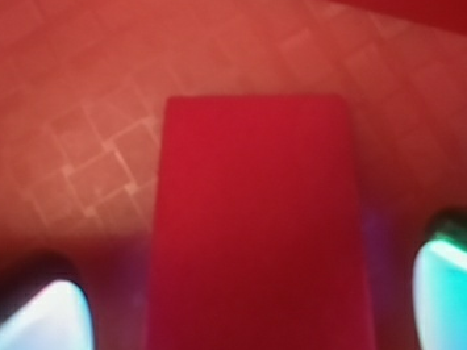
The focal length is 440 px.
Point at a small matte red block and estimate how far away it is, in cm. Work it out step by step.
Location: (261, 324)
Opposite edges: (151, 262), (365, 262)
Apparent size = 365 - 151 = 214 px
Actual size ≈ 3.0 cm
Distance from the camera = focal length · actual size / apparent size = 440 · 3.0 / 214 = 6.2 cm
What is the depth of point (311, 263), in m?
0.060
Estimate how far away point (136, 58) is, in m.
0.078
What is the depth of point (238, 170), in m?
0.067
